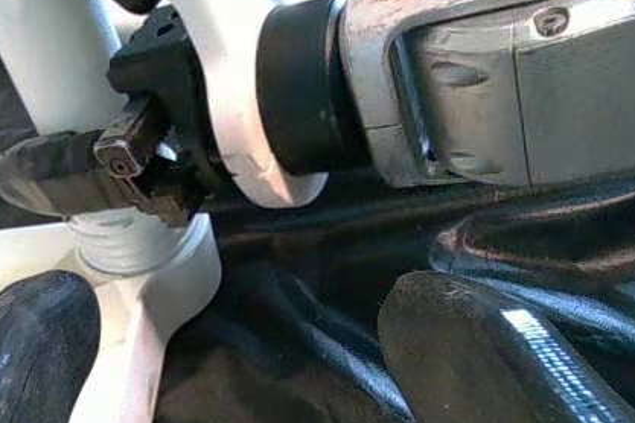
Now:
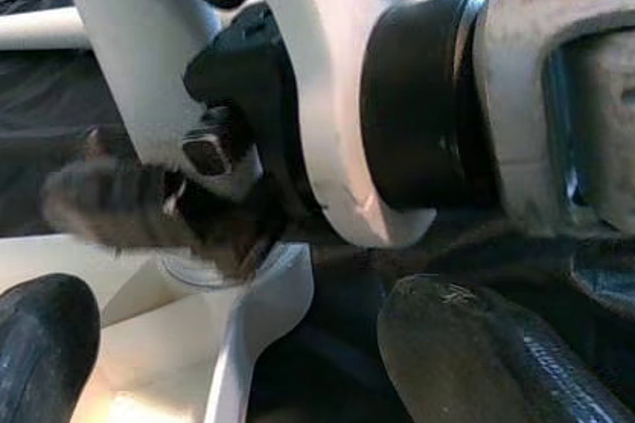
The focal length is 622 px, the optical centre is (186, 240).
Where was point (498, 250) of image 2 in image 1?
[383, 236]
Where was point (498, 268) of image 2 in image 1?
[382, 253]
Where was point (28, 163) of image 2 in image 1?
out of view
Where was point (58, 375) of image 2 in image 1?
on the gripper
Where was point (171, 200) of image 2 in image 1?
moved
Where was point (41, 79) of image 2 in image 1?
out of view
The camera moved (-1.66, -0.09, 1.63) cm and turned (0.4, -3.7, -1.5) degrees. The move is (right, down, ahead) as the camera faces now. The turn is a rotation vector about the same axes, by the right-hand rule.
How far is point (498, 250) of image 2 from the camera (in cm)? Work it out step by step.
In image 1: (383, 236)
Lens distortion: small
Without the rotation = (383, 236) rotated by (-0.4, 3.7, 1.5) degrees = (428, 246)
Disparity in x = 428 - 498 = -70 px
Pixels from centre = 428 - 186 = 242 px
Depth = (focal length * move right - pixels from centre * move ahead) / disparity = (622 * (-1.66) - 242 * 1.63) / (-70) = (-1032.52 - 394.46) / (-70) = -1426.98 / (-70) = 20.4 cm
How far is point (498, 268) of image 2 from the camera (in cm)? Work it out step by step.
In image 1: (382, 253)
Lens distortion: small
Without the rotation = (382, 253) rotated by (-0.4, 3.7, 1.5) degrees = (427, 263)
Disparity in x = 427 - 498 = -71 px
Pixels from centre = 427 - 186 = 241 px
Depth = (focal length * move right - pixels from centre * move ahead) / disparity = (622 * (-1.66) - 241 * 1.63) / (-71) = (-1032.52 - 392.83) / (-71) = -1425.35 / (-71) = 20.1 cm
